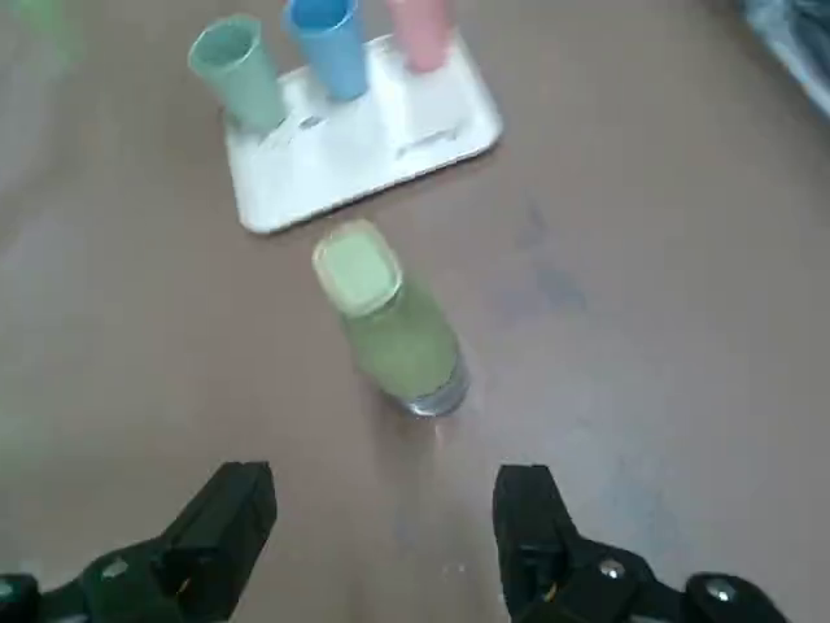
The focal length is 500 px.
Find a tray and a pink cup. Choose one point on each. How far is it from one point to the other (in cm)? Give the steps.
Tray: pixel (332, 155), depth ≈ 58.4 cm
Pink cup: pixel (422, 20), depth ≈ 53.0 cm
Gap in the image plane ≈ 16.4 cm
Depth gap = 58.4 - 53.0 = 5.4 cm
Total distance = sqrt(gap in the image plane^2 + depth gap^2) = sqrt(16.4^2 + 5.4^2) = 17.3 cm
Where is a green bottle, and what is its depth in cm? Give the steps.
Pixel: (402, 338)
Opposite edges: (350, 345), (432, 297)
Size in pixels = sqrt((432 - 350)^2 + (345 - 297)^2) = 95 px
True size ≈ 5.8 cm
Depth = focal length * true size / size in pixels = 500 * 5.8 / 95 = 30.5 cm
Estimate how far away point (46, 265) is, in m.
0.61
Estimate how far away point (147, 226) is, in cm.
60.0
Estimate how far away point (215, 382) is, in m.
0.51
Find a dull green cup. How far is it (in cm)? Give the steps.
Pixel: (240, 44)
Opposite edges: (210, 87), (274, 66)
Size in pixels = sqrt((274 - 210)^2 + (87 - 66)^2) = 67 px
True size ≈ 7.4 cm
Depth = focal length * true size / size in pixels = 500 * 7.4 / 67 = 55.2 cm
